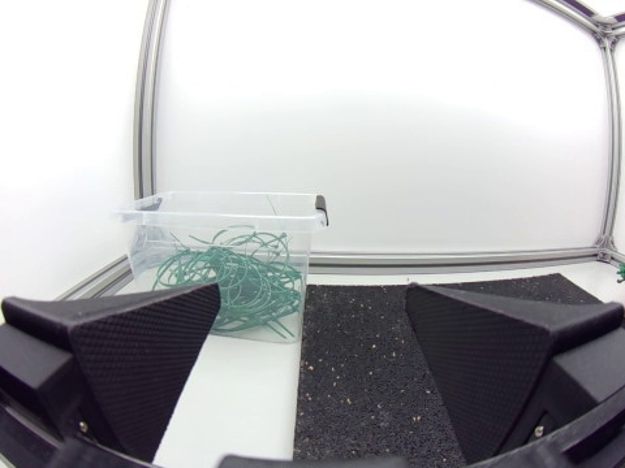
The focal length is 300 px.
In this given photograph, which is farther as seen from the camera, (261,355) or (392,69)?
(392,69)

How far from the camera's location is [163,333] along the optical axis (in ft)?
0.247

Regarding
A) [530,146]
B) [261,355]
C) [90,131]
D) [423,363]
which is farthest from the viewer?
[530,146]

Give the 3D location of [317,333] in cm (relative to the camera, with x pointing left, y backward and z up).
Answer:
(-0.6, -37.9, -13.3)

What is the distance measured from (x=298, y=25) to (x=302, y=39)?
0.038 metres

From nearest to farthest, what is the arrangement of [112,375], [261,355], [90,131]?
[112,375] → [261,355] → [90,131]

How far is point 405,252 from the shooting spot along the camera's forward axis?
24.99 inches

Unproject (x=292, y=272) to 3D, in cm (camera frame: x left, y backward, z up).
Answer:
(2.3, -33.8, -4.4)

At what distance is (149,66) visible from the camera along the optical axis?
49.5 centimetres

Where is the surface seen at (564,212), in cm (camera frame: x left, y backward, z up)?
(-72.7, -62.1, 4.5)

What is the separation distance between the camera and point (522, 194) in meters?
0.610

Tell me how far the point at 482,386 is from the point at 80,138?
56.9 centimetres

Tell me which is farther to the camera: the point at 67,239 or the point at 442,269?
the point at 442,269

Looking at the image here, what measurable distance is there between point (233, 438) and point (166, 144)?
596mm

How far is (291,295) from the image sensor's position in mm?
351

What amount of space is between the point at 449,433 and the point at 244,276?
282 mm

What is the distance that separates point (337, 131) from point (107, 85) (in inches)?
18.89

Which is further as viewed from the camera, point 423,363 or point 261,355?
point 261,355

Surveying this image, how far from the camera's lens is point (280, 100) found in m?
0.564

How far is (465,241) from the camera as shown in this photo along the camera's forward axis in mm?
642

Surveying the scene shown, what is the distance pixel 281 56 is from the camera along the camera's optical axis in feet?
1.761

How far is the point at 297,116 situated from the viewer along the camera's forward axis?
57.2 centimetres

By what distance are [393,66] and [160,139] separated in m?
0.543
